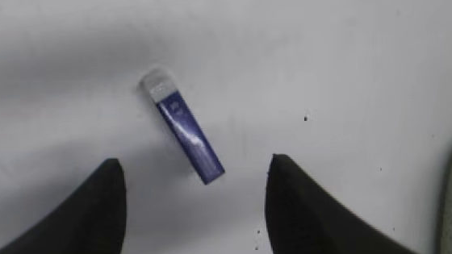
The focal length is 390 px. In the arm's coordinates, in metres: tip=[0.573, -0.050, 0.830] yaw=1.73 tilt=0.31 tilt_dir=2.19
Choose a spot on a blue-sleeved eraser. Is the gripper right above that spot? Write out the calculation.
Blue-sleeved eraser: pixel (182, 127)
Going straight down, the gripper lands at: (160, 127)
Gap right in the image ≈ 0.006 m
Gap up in the image ≈ 0.004 m
Image right, in the arm's axes = (cos(yaw), sin(yaw)) = (cos(1.73), sin(1.73)) = (-0.159, 0.987)
Image up, in the arm's axes = (-sin(yaw), cos(yaw)) = (-0.987, -0.159)
Move = gap right × image right + gap up × image up = 0.006 × (-0.159, 0.987) + 0.004 × (-0.987, -0.159) = (-0.005, 0.005) m
Goal = tip + move = (0.573, -0.050) + (-0.005, 0.005) = (0.568, -0.045) m
Distance to move = √((-0.005)² + 0.005²) = 0.007 m
Lined up (within 0.02 m)? 0.007 < 0.02, so yes
